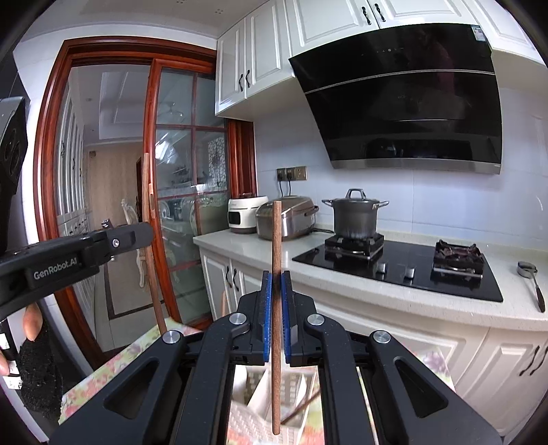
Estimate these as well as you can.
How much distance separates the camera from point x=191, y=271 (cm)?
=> 149.4 cm
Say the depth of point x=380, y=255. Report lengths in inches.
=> 30.5 in
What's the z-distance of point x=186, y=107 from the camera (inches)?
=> 50.5 in
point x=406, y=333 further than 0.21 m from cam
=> yep
